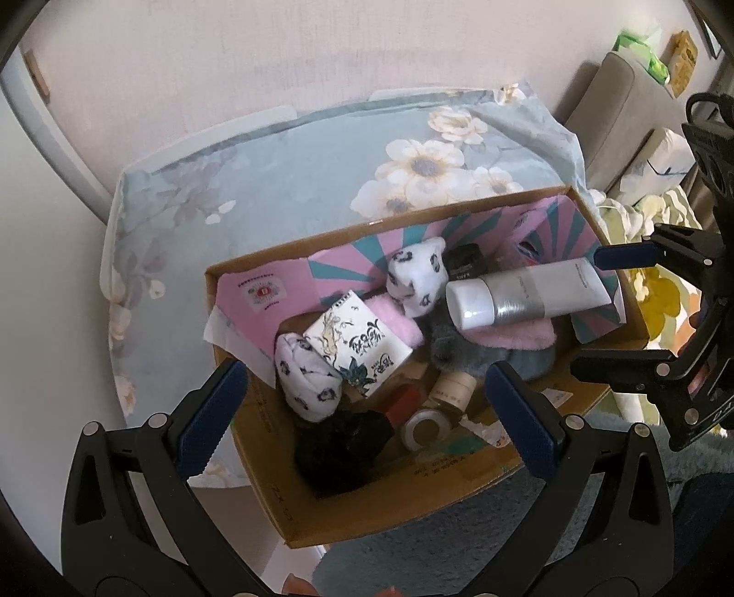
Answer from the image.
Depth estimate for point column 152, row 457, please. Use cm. Maybe 4.9 centimetres.
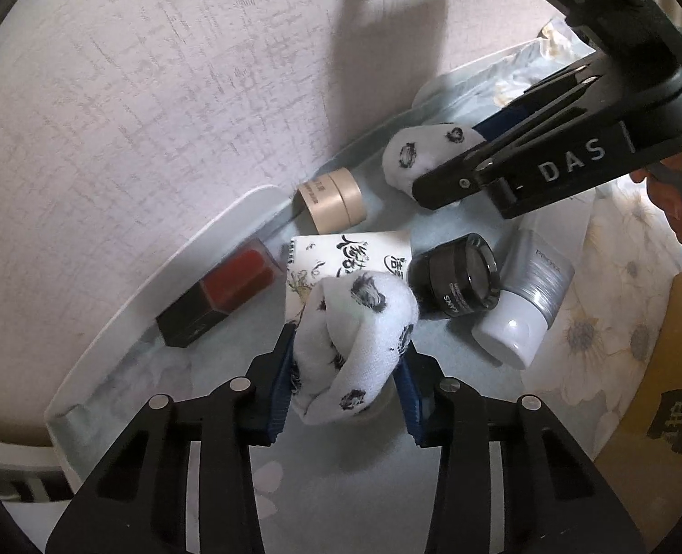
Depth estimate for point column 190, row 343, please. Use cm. Maybe 14.5 centimetres.
